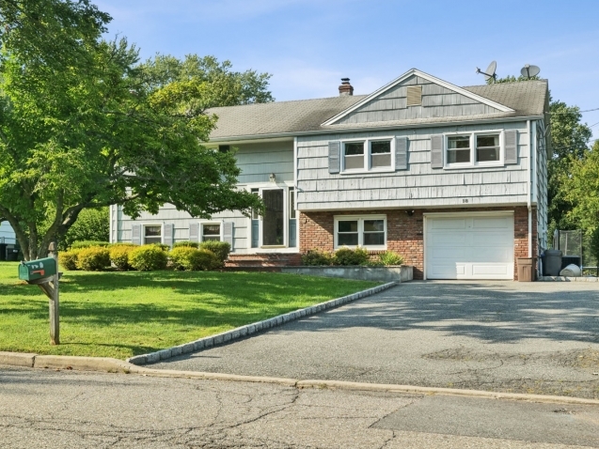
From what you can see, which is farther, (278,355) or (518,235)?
(518,235)

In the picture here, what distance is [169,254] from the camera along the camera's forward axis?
2611 centimetres

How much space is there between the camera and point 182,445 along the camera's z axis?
5580mm

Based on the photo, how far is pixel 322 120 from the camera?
27.7 metres

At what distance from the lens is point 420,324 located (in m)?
13.6

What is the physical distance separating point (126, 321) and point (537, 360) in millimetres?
6969

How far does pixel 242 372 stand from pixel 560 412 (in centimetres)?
401

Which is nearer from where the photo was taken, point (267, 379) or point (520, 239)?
point (267, 379)

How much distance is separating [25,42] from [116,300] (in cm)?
631

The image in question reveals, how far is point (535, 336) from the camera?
1194 centimetres

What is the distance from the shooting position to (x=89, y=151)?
17679 mm

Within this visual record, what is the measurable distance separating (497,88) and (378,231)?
280 inches

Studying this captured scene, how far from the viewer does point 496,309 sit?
15612mm

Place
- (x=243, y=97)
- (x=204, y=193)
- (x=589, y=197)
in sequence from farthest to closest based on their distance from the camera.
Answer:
(x=243, y=97) > (x=589, y=197) > (x=204, y=193)

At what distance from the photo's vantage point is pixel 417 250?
1021 inches

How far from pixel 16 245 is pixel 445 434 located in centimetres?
3805

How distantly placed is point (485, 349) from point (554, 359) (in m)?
1.09

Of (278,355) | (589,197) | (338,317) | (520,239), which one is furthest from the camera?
(589,197)

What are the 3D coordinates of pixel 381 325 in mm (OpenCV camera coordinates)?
(1511, 1867, 13570)

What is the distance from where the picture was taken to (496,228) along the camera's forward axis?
2525cm

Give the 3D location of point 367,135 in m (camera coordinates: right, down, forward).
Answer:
(2.42, -3.18, 26.32)

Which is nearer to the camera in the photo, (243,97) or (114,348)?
(114,348)

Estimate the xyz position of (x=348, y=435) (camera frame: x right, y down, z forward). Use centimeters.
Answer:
(40, 171, 595)
